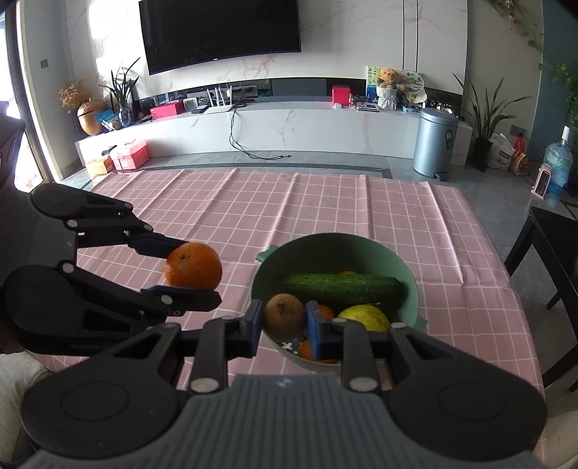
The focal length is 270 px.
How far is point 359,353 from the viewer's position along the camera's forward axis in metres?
0.07

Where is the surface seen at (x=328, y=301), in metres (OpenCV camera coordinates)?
(0.054, 0.073, 0.327)

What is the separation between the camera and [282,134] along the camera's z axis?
1.72m

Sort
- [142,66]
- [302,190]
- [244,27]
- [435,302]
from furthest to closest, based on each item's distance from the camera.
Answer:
[142,66] > [244,27] > [302,190] > [435,302]

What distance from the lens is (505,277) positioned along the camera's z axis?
1.207 feet

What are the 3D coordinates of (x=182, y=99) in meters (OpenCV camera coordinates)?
(-0.846, -1.179, 1.889)

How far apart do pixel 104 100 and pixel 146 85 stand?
21.22 inches

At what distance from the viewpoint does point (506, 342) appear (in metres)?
0.28

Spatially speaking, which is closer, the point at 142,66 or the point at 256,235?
the point at 256,235

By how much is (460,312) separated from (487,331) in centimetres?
5.5

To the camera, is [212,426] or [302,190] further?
[302,190]

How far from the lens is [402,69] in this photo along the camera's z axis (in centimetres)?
145.4

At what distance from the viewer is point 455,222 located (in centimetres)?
49.1

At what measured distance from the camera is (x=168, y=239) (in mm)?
189

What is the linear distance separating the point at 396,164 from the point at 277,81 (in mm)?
1036

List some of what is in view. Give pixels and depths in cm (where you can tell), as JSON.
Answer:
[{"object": "yellow-green fruit", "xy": [365, 318]}, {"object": "cucumber", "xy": [343, 289], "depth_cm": 31.6}, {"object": "small brown fruit", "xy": [284, 315], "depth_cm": 13.2}, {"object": "green bowl", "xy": [412, 285], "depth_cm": 29.3}]

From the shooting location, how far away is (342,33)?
1.38 metres

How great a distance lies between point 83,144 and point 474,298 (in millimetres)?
2975
